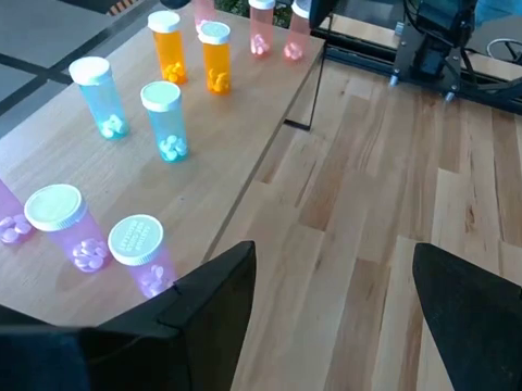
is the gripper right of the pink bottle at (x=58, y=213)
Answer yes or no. Yes
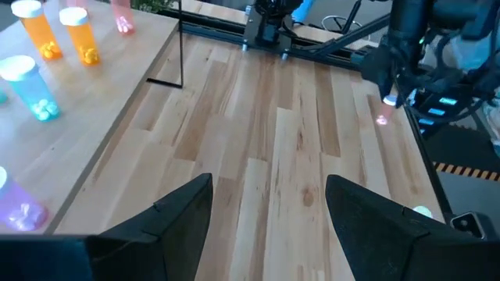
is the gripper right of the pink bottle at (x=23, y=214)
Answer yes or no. Yes
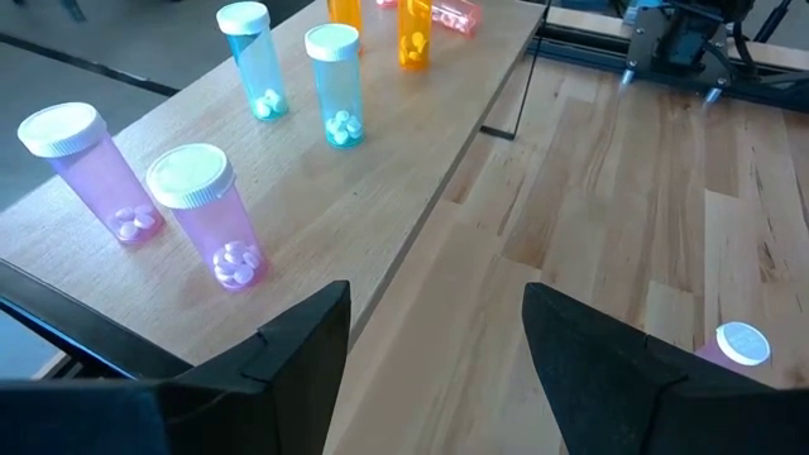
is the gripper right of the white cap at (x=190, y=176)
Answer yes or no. Yes
